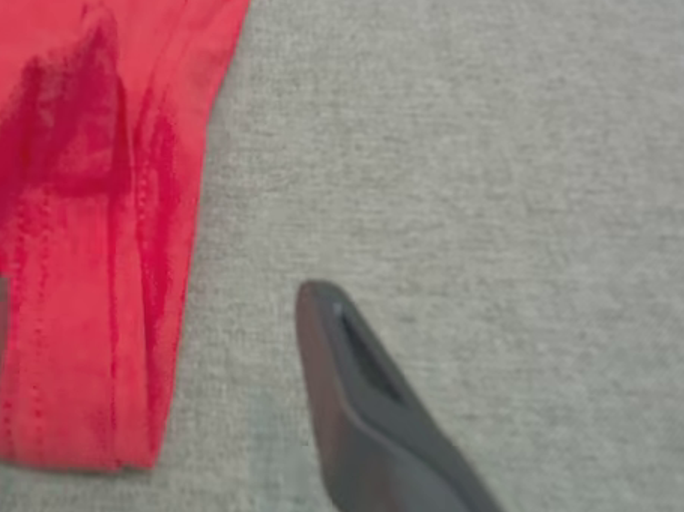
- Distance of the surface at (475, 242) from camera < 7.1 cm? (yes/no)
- No.
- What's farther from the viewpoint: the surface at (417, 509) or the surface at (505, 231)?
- The surface at (505, 231).
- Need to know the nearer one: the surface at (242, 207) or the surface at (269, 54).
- The surface at (242, 207).
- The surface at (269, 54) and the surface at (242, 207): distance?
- About 5.0 cm.
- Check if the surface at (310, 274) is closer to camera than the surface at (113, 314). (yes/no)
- No.
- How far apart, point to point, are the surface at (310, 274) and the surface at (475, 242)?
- About 3.6 cm.
